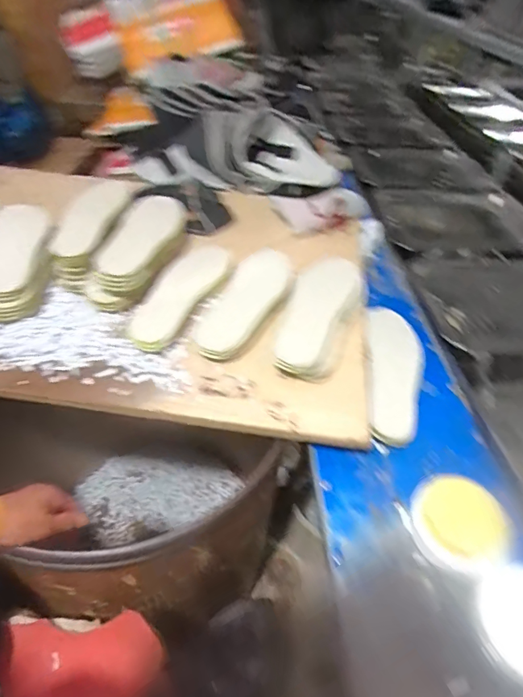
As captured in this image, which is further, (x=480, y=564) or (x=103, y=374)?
(x=103, y=374)

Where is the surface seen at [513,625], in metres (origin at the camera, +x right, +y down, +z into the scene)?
(0.252, 0.277, 0.422)

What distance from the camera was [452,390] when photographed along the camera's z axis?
2.101 feet

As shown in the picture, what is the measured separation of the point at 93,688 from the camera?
0.455 m

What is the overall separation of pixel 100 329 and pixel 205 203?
440mm

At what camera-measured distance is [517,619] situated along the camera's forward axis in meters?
0.425

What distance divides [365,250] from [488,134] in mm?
886

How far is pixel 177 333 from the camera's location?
2.064ft

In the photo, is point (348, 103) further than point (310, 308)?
Yes

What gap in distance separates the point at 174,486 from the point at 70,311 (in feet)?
2.057

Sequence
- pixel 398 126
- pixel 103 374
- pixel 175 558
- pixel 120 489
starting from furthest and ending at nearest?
1. pixel 398 126
2. pixel 120 489
3. pixel 103 374
4. pixel 175 558

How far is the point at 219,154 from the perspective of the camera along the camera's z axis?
0.951m

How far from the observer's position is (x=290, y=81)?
1.981 m

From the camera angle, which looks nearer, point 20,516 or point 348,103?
point 20,516

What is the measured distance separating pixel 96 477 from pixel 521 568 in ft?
3.205

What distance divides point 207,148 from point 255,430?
2.231ft

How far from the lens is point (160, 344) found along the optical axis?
0.607m

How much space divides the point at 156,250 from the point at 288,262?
0.215 meters

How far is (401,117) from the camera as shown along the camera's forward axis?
5.016 feet

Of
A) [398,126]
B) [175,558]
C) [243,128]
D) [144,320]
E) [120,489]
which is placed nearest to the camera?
[175,558]

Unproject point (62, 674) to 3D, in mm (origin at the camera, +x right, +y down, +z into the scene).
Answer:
(-215, 354, 458)

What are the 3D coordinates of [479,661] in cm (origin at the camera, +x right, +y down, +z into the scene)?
(21.1, 30.3, 40.9)

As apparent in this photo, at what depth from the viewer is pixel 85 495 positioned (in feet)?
3.546
